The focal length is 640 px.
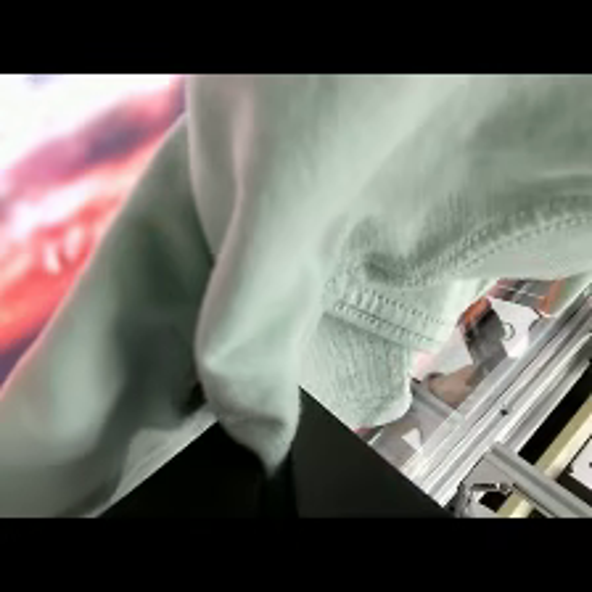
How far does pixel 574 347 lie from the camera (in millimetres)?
554

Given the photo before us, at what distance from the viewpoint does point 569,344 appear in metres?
0.554

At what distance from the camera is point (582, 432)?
833 millimetres
